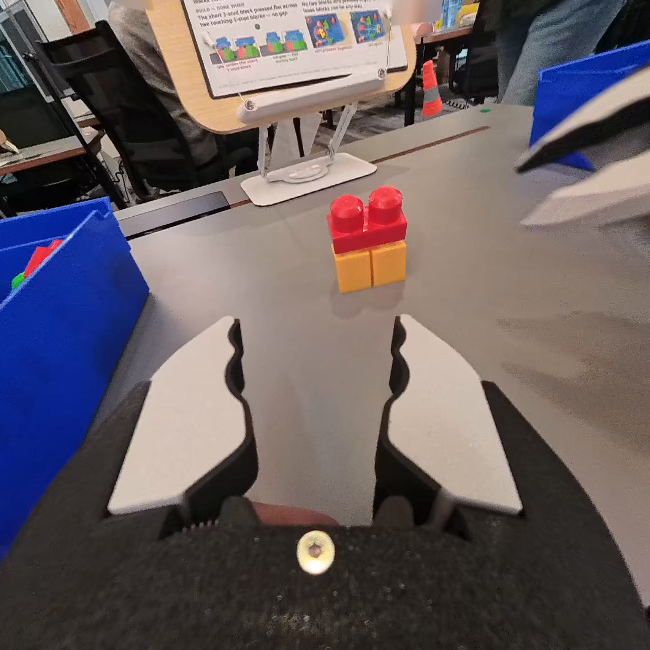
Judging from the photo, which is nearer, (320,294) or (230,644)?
(230,644)

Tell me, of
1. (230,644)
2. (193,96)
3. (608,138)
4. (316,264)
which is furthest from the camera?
(193,96)

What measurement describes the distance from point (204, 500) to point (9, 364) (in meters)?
0.185

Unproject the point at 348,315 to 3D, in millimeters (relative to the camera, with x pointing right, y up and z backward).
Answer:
(21, 8, -277)

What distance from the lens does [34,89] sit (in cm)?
207.3

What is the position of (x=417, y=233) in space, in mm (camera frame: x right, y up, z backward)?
(108, 106, -367)

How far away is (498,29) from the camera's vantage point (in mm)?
1139

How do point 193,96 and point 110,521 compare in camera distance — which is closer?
point 110,521

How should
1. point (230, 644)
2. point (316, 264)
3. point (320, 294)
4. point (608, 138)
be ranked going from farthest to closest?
point (316, 264) > point (320, 294) > point (608, 138) > point (230, 644)

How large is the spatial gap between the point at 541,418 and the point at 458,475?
0.519ft

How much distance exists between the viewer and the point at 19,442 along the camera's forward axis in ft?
0.544

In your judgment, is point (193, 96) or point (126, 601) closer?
point (126, 601)

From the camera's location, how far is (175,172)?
1.524 m

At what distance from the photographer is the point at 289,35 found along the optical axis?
41.4 cm

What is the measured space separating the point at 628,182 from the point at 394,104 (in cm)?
531.4

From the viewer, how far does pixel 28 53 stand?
4.686 ft

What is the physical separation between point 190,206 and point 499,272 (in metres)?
0.517

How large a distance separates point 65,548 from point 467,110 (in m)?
0.977

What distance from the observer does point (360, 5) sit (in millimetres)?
435

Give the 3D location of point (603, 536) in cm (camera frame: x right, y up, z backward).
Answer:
(5.0, -3.8, -5.4)

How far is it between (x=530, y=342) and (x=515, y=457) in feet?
0.632

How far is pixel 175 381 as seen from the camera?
0.088 metres

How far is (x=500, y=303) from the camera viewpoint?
260 millimetres
